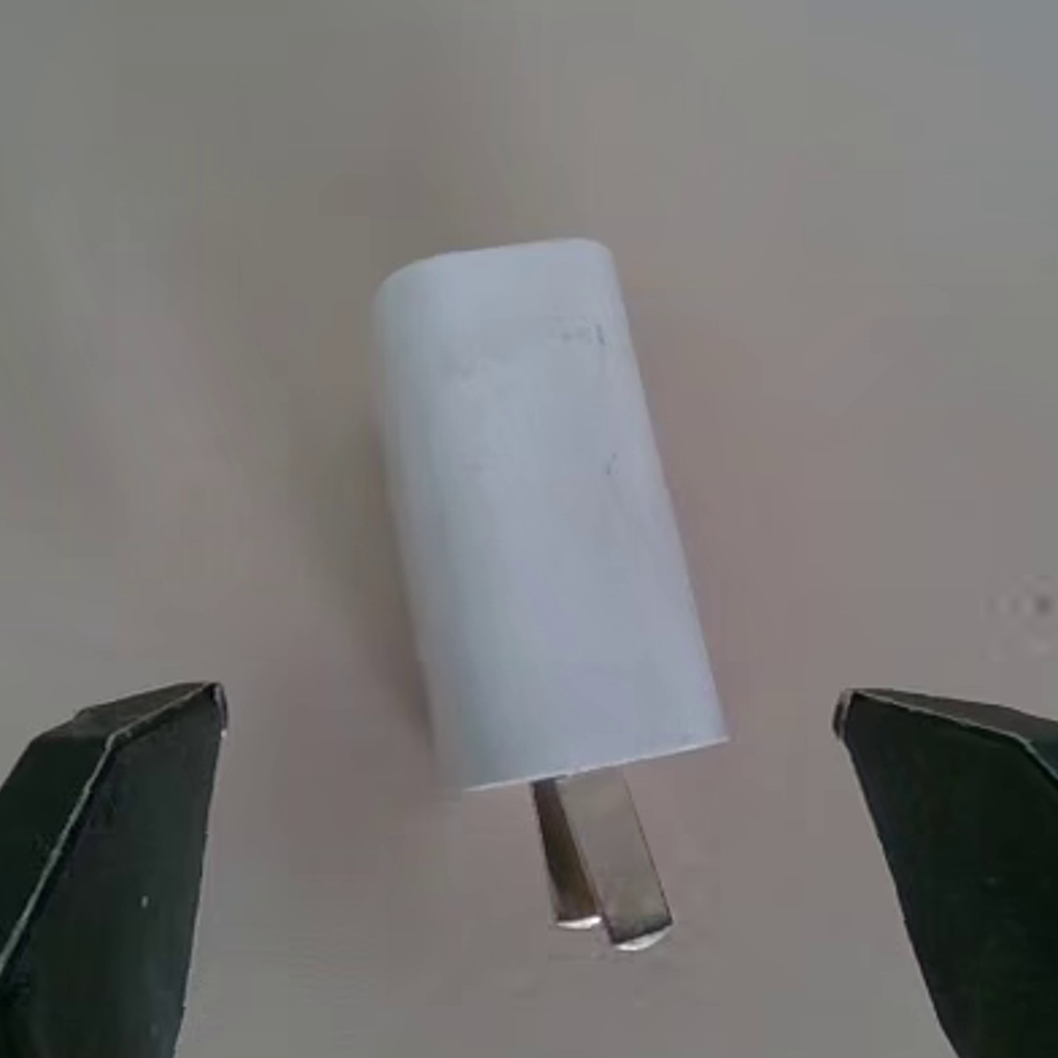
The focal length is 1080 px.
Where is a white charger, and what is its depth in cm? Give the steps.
Position in the image: (543, 514)
Opposite edges: (467, 252), (631, 948)
Span in the image = √((631 − 467)² + (948 − 252)²) = 715 px
Real span ≈ 7.7 cm
Distance from the camera = focal length × real span / span in the image = 1080 × 7.7 / 715 = 11.6 cm
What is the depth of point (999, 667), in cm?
12.9
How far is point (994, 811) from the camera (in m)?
0.078
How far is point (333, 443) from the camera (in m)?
0.134
